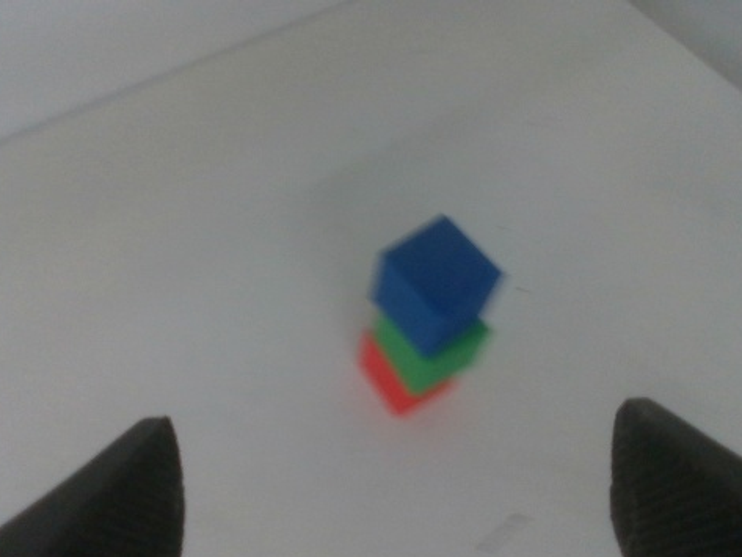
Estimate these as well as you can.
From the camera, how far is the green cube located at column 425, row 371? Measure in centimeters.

43.0cm

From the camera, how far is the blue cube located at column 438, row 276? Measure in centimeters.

38.5cm

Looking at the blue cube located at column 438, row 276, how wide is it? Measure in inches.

2.5in

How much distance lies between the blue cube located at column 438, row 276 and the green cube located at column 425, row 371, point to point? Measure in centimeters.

7.3cm

